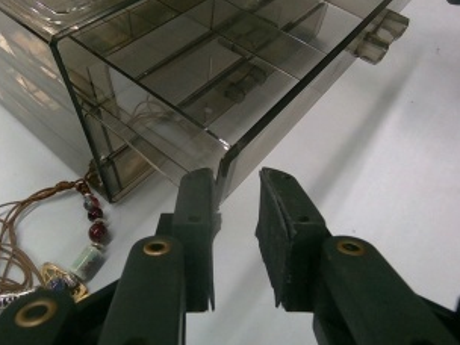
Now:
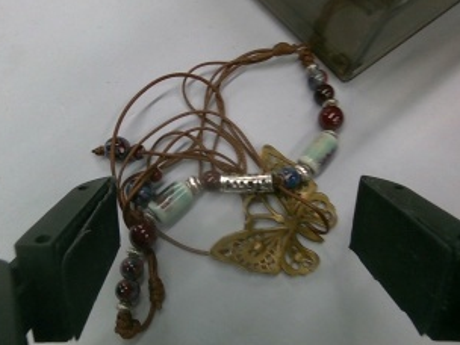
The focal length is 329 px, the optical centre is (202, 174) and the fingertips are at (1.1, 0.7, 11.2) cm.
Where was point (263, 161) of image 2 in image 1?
[42, 276]
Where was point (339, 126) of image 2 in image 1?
[105, 237]
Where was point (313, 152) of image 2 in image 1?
[79, 262]
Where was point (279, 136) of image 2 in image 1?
[61, 254]
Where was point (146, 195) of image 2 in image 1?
out of view
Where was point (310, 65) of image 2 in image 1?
[86, 194]
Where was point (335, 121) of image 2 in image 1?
[98, 235]
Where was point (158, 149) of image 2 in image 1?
out of view
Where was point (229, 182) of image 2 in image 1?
[5, 300]
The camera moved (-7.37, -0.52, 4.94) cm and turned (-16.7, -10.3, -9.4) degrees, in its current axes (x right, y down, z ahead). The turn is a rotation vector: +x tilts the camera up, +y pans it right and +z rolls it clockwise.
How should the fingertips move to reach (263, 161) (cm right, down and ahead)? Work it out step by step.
Match in image 1: (42, 276)
Lens distortion: small
With the camera's turn undone = (42, 276) rotated by (16.7, 10.3, 9.4) degrees = (109, 154)
Parallax in x = 109 - 263 = -154 px
Pixels from centre = 109 - 202 = -93 px
Depth = (focal length × move right - pixels from centre × move ahead) / parallax = (329 × (-7.37) - (-93) × 4.94) / (-154) = (-2424.73 - (-459.42)) / (-154) = -1965.31 / (-154) = 12.8 cm
Right of the camera = (x - centre x) × depth / focal length = (263 - 202) × 12.8 / 329 = 2.4 cm
Down from the camera = (y - centre y) × depth / focal length = (161 - 174) × 12.8 / 329 = -0.5 cm
From the fingertips = (right, down, depth) - fingertips = (2.4, -0.5, 12.8) - (1.1, 0.7, 11.2) = (1.3, -1.2, 1.6) cm
Would closing now pinch that exact spot? no
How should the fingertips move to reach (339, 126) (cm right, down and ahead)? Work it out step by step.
Match in image 1: (105, 237)
Lens distortion: small
With the camera's turn undone = (105, 237) rotated by (16.7, 10.3, 9.4) degrees = (166, 129)
Parallax in x = 166 - 339 = -173 px
Pixels from centre = 166 - 202 = -36 px
Depth = (focal length × move right - pixels from centre × move ahead) / parallax = (329 × (-7.37) - (-36) × 4.94) / (-173) = (-2424.73 - (-177.84)) / (-173) = -2246.89 / (-173) = 13.0 cm
Right of the camera = (x - centre x) × depth / focal length = (339 - 202) × 13.0 / 329 = 5.4 cm
Down from the camera = (y - centre y) × depth / focal length = (126 - 174) × 13.0 / 329 = -1.9 cm
From the fingertips = (right, down, depth) - fingertips = (5.4, -1.9, 13.0) - (1.1, 0.7, 11.2) = (4.3, -2.6, 1.8) cm
Would closing now pinch that exact spot? no
